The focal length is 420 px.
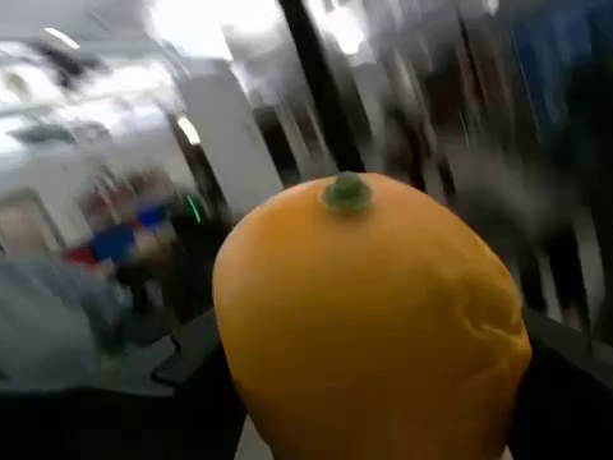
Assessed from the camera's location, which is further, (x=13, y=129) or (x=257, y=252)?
(x=13, y=129)

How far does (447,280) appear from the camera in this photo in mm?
66

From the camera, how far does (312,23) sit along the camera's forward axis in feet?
2.054

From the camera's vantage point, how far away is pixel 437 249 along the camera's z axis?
2.66 inches

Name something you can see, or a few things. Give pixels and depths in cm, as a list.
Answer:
- green stem nub [348, 192]: 7.2 cm

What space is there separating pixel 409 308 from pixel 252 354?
0.027 meters

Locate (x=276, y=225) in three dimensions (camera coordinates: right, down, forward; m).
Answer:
(-0.005, -0.001, 0.073)

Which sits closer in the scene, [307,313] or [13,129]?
[307,313]

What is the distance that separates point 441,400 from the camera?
66 mm

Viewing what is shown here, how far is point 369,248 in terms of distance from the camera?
0.067m

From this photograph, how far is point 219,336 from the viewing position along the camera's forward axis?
7.5 centimetres

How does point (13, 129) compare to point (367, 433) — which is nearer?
point (367, 433)

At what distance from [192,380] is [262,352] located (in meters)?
0.011

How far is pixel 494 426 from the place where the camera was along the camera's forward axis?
0.069 m

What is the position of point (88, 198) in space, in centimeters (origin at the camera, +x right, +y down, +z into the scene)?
(-197.9, -28.5, 385.4)

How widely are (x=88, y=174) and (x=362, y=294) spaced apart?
4.317 metres

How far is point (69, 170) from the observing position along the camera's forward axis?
12.476 ft
